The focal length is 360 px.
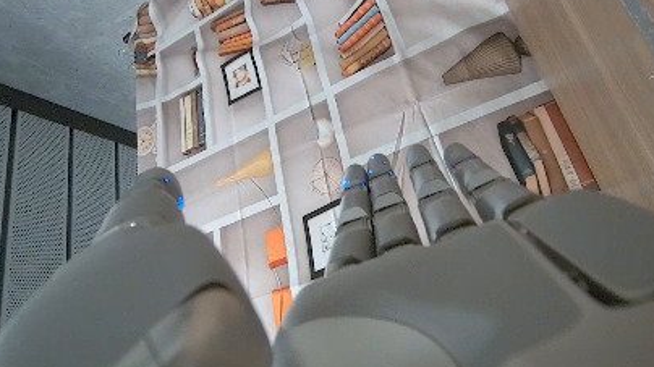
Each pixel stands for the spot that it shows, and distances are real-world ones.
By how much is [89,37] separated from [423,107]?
121.3cm

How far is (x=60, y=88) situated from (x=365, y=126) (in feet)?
4.455

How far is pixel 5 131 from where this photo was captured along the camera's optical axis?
1303 mm

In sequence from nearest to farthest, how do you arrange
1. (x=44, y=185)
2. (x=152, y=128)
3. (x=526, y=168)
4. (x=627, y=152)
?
(x=627, y=152) → (x=526, y=168) → (x=152, y=128) → (x=44, y=185)

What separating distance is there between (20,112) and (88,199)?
1.194 feet

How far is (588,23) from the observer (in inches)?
13.19

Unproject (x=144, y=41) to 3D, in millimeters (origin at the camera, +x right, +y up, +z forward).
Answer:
(-516, 376, 1037)

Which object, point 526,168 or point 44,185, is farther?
point 44,185

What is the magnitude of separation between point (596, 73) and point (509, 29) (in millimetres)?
240

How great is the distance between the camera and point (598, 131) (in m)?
0.407

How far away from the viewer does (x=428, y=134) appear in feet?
1.915

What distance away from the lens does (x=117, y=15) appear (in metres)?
1.189

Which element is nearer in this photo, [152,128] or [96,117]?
[152,128]

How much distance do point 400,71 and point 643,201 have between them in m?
0.392

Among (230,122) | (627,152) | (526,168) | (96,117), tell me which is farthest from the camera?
(96,117)

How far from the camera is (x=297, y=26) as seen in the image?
0.783m

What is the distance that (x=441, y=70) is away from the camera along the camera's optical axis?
1.963 feet

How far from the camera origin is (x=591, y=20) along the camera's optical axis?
12.88 inches

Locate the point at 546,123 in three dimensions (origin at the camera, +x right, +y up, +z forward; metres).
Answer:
(0.322, 0.081, 0.507)

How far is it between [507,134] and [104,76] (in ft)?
4.820

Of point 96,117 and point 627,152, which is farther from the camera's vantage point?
point 96,117

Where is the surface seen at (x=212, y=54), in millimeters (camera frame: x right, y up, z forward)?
(-281, 298, 898)

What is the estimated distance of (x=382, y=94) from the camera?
0.639 metres
